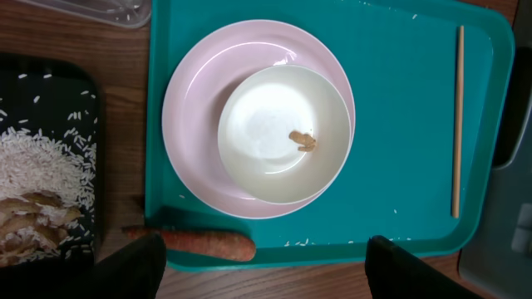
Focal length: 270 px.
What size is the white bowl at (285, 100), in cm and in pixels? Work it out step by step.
Real size ≈ 12.2 cm
Edge pixels: (249, 192), (320, 75)
Apparent size = √((320 − 249)² + (192 − 75)²) = 137 px
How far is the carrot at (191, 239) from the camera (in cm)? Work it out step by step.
Real size ≈ 12.3 cm
Edge pixels: (123, 228), (255, 250)
Apparent size = √((255 − 123)² + (250 − 228)²) = 134 px
Distance from the camera = focal length × real size / apparent size = 270 × 12.3 / 134 = 24.8 cm
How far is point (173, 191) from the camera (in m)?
0.263
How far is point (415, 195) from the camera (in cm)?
34.1
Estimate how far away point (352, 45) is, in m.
0.287
